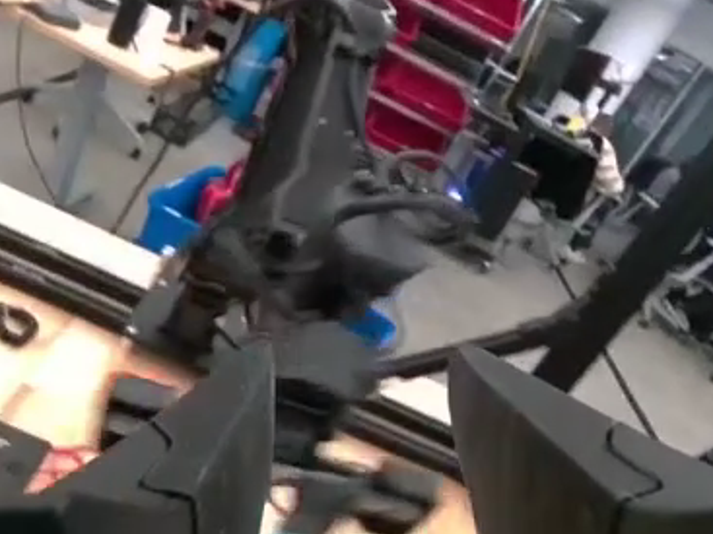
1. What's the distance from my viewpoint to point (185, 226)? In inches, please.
About 76.7 inches
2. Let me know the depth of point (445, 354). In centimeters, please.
About 65.2 centimeters
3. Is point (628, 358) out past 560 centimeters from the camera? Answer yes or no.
No
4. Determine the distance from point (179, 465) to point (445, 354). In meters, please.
About 0.602 meters
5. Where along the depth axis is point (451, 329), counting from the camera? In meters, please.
About 3.056 meters
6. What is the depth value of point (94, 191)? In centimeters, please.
About 251.5 centimeters
